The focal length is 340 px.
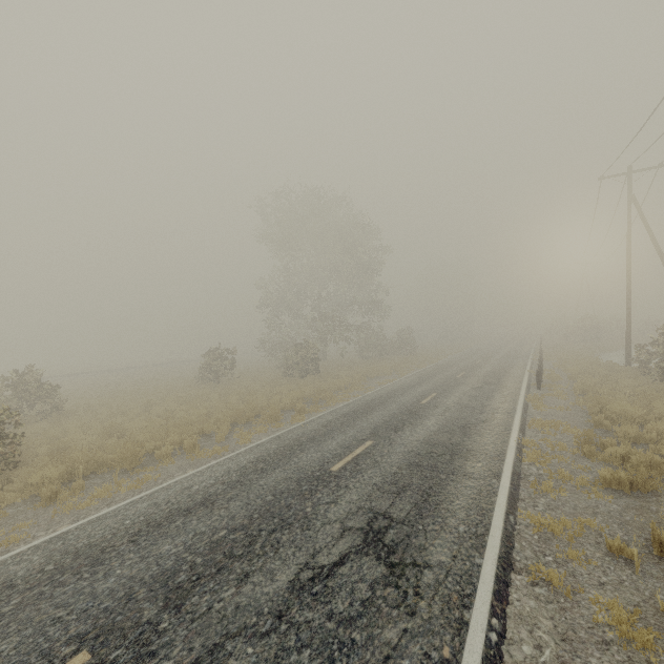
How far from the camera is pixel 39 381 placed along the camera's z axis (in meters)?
17.4

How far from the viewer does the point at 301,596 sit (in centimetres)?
433

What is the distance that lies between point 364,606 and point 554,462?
21.8 ft

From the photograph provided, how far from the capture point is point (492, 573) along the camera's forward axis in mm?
4645

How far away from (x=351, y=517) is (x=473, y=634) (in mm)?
2605

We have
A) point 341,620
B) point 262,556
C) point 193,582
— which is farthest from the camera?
point 262,556

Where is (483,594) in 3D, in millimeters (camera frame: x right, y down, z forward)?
(1939, 3350, 4295)

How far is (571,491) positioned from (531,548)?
2493 mm

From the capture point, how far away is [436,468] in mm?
7961

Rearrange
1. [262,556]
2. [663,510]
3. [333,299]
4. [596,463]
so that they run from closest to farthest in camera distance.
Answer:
[262,556] < [663,510] < [596,463] < [333,299]

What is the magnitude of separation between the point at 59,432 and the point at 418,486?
14970 millimetres

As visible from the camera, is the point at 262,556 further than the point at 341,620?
Yes

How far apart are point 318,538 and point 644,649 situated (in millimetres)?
4042

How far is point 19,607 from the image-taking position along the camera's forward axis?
448cm

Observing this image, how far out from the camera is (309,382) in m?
21.9

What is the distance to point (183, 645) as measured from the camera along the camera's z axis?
12.3 ft

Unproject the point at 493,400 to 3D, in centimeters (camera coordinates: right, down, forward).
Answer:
(686, 294, 1429)

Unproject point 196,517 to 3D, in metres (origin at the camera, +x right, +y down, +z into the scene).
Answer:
(-2.57, 3.54, 6.43)

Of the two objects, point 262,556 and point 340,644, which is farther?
point 262,556

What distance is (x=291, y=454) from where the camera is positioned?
947 cm

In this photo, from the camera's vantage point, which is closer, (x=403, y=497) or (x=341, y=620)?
(x=341, y=620)
